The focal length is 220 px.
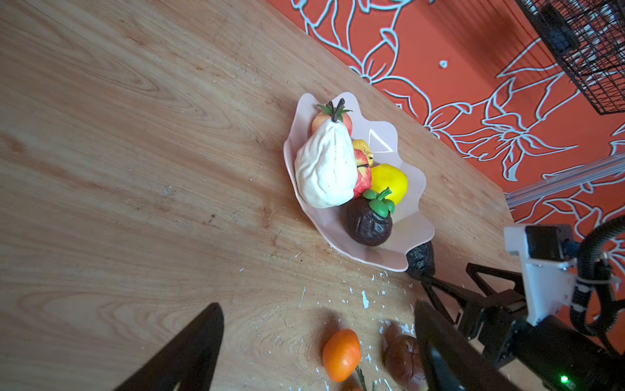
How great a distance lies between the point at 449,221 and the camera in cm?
48.4

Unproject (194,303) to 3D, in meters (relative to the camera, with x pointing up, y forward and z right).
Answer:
(-0.095, 0.194, -0.108)

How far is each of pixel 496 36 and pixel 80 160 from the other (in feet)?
2.33

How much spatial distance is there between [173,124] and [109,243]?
0.13 meters

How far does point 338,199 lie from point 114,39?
0.31 meters

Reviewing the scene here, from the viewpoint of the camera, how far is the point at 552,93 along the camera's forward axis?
0.53 meters

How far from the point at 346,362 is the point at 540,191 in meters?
0.89

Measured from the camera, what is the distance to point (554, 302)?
214 millimetres

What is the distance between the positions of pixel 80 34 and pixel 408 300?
1.677ft

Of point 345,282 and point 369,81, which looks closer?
point 345,282

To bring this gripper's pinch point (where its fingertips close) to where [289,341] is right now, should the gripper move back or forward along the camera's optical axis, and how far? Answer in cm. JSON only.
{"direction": "forward", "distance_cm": 12.6}

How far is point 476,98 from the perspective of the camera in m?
0.56

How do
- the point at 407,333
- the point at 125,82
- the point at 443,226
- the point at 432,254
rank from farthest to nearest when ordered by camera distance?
1. the point at 443,226
2. the point at 432,254
3. the point at 407,333
4. the point at 125,82

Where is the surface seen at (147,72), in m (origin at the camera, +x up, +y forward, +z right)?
(0.130, 0.259, -0.199)

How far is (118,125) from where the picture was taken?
219 millimetres

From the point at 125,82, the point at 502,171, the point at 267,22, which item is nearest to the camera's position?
the point at 125,82

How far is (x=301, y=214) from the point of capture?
0.955 ft

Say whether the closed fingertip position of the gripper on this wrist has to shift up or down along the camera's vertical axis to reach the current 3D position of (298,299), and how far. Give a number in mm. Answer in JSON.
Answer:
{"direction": "down", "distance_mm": 64}

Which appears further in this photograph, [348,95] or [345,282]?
[348,95]

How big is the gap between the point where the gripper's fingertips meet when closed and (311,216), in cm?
14.5

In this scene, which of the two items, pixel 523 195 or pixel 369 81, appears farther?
pixel 523 195

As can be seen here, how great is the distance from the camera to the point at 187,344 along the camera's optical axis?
2.80 inches

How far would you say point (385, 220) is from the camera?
266 millimetres

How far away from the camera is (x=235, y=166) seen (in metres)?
0.27

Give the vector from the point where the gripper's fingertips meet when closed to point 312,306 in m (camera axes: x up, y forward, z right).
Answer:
(-0.074, 0.154, -0.004)

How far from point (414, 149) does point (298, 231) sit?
39.8cm

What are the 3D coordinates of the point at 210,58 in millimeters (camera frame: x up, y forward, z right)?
(178, 318, -153)
